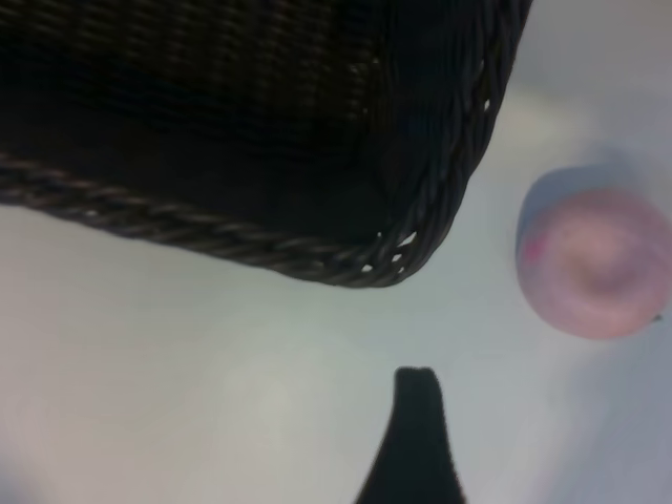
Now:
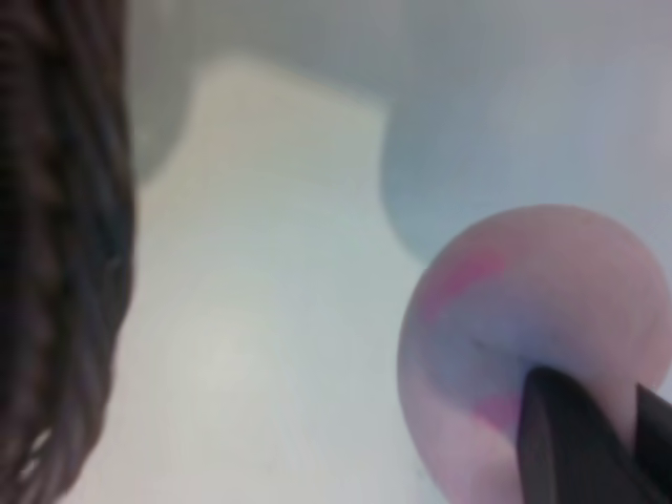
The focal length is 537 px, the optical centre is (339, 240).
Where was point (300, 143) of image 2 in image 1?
[535, 134]
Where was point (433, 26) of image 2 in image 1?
[605, 95]
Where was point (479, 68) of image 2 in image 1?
[623, 116]
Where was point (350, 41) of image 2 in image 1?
[567, 95]
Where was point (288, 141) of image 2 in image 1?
[530, 133]
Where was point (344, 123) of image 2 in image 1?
[557, 129]
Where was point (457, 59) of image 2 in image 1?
[613, 110]
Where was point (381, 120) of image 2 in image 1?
[574, 131]
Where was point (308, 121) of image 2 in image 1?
[541, 125]
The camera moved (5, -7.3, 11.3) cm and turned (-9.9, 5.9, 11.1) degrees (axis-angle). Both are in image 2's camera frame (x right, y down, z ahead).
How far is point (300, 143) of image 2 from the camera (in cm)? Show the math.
Match in image 1: (535, 134)
Lens distortion: small
With the camera's turn undone = (535, 134) rotated by (9.9, -5.9, -11.1) degrees = (450, 6)
Shift in x = 450 - 300 = 150 px
Pixels from centre = 450 - 339 = 111 px
Depth = (focal length × move right - pixels from centre × move ahead) / shift = (537 × 5 - 111 × 11.3) / 150 = (2685 - 1254.3) / 150 = 1430.7 / 150 = 9.5 cm
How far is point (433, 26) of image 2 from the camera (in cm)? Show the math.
Match in image 1: (605, 95)
Lens distortion: small
With the camera's turn undone = (605, 95) rotated by (9.9, -5.9, -11.1) degrees = (513, -47)
Shift in x = 513 - 433 = 80 px
Pixels from centre = 513 - 339 = 174 px
Depth = (focal length × move right - pixels from centre × move ahead) / shift = (537 × 5 - 174 × 11.3) / 80 = (2685 - 1966.2) / 80 = 718.8 / 80 = 9.0 cm
